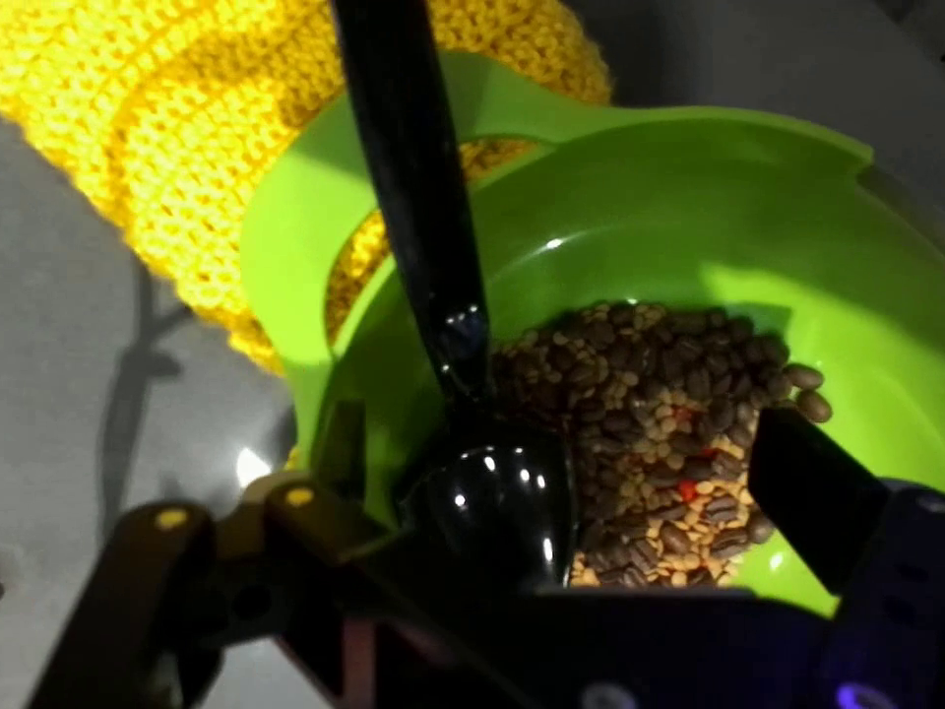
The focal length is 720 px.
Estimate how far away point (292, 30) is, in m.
0.243
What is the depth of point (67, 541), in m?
0.273
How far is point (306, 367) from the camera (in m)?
0.179
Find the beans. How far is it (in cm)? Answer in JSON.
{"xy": [690, 378], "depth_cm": 23.9}
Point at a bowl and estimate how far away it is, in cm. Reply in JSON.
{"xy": [685, 208], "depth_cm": 20.6}
